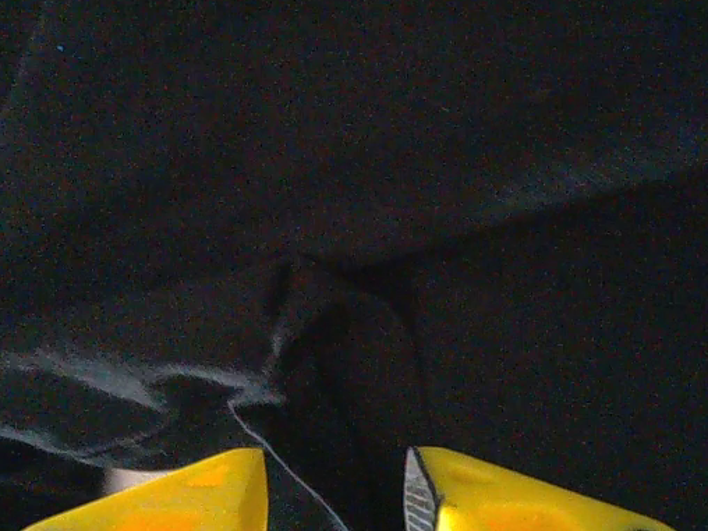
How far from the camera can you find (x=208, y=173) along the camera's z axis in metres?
0.157

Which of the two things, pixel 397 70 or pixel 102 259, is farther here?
pixel 102 259

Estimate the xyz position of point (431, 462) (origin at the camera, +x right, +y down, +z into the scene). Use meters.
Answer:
(0.012, 0.029, 0.082)

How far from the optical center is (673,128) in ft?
0.351

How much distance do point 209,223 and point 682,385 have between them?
0.124 meters

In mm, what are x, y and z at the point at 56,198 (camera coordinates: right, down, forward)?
(-95, -21, 169)

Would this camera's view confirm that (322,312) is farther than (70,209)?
No

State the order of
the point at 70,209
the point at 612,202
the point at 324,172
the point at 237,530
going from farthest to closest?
the point at 70,209
the point at 324,172
the point at 612,202
the point at 237,530

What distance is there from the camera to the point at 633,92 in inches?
4.32

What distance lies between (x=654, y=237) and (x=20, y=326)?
0.585 feet

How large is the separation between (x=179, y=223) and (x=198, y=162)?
0.019m

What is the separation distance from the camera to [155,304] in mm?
158

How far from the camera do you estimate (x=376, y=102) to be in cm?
13.9

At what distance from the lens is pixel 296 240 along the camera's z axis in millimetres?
148

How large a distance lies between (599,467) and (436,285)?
0.056m

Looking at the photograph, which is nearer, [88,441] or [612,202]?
[612,202]

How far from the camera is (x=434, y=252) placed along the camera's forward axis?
0.467 ft

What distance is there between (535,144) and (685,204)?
0.031 metres

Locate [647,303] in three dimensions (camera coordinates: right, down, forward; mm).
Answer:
(62, 8, 118)

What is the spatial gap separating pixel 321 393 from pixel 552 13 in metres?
0.108

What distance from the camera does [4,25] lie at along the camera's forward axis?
19.1 cm

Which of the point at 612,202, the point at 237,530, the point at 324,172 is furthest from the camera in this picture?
the point at 324,172

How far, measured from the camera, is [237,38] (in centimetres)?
15.2
